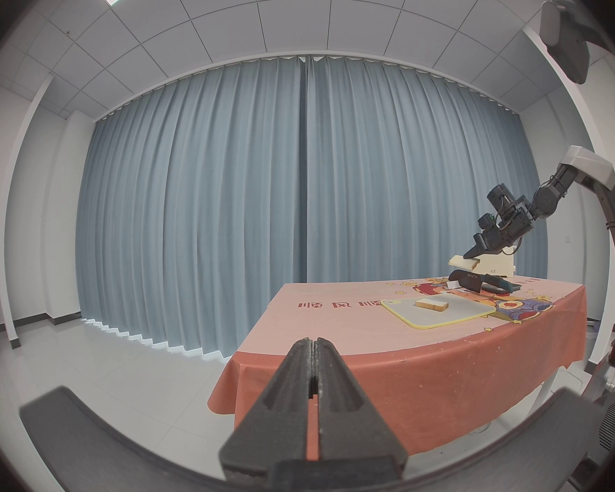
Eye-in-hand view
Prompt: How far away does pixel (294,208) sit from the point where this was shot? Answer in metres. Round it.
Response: 1.3

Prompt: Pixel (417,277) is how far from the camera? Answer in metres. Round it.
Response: 1.3

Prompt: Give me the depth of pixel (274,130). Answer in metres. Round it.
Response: 1.3

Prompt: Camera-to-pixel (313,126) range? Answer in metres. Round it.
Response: 1.3

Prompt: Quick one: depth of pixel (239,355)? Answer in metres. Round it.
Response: 0.2

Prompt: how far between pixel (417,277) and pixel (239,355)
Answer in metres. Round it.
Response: 1.4

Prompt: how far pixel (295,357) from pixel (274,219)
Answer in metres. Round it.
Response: 1.3

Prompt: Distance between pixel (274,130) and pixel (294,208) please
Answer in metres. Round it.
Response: 0.7

